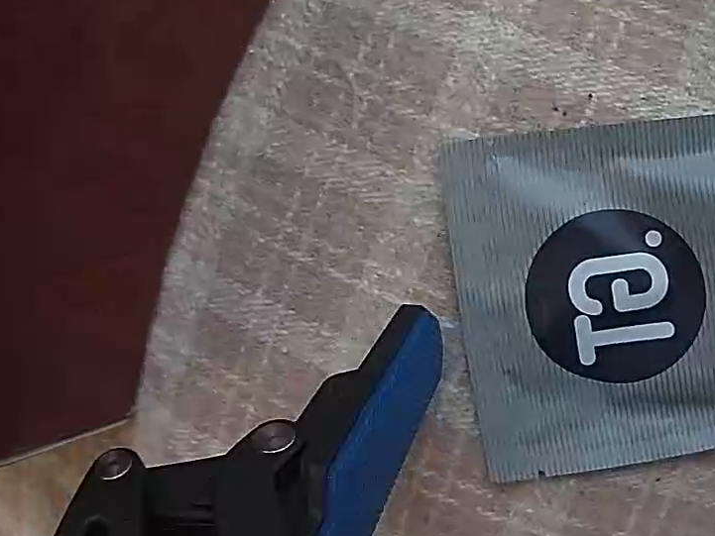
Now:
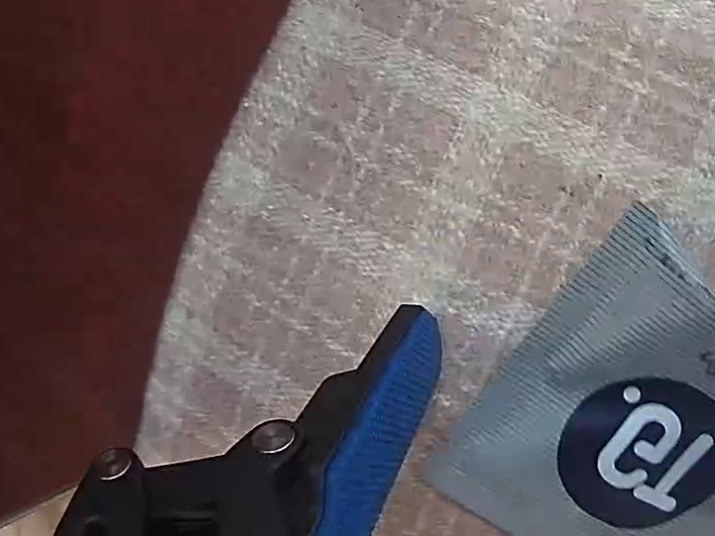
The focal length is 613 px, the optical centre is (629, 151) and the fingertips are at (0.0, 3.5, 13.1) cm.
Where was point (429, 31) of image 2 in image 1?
out of view
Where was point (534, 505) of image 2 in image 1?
[543, 423]
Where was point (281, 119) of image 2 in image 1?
[285, 61]
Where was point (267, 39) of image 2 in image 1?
out of view
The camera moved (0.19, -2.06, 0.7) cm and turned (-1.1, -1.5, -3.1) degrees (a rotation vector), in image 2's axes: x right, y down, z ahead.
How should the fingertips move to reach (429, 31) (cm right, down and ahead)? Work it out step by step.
In image 1: out of view, so can't triangulate
Depth ≈ 12.9 cm
Right of the camera ≈ -4.4 cm
Down from the camera ≈ -2.7 cm
From the fingertips = (right, down, depth) - fingertips = (-4.4, -2.7, 12.9) - (0.0, 3.5, 13.1) = (-4.4, -6.2, -0.2) cm
Between the fingers? no
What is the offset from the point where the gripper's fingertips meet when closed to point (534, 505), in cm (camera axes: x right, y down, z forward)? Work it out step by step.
In image 1: (543, 423)
Lens distortion: too large to triangulate
Depth ≈ 11.4 cm
Right of the camera ≈ -2.0 cm
Down from the camera ≈ 7.6 cm
From the fingertips = (right, down, depth) - fingertips = (-2.0, 7.6, 11.4) - (0.0, 3.5, 13.1) = (-2.0, 4.1, -1.7) cm
Between the fingers? no
